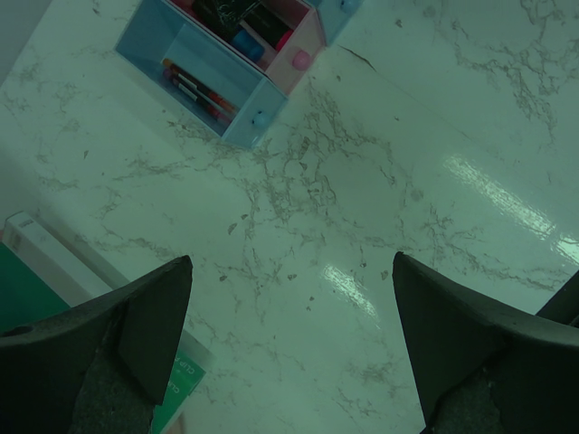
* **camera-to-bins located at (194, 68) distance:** 42.6 cm
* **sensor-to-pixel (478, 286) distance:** 36.9 cm
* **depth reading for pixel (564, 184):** 35.0 cm
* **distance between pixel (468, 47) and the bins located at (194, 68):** 30.7 cm
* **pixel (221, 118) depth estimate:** 41.2 cm
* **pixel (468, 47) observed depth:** 36.6 cm
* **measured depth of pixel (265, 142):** 41.5 cm
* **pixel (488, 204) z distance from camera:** 36.6 cm
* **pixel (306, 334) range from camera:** 41.0 cm
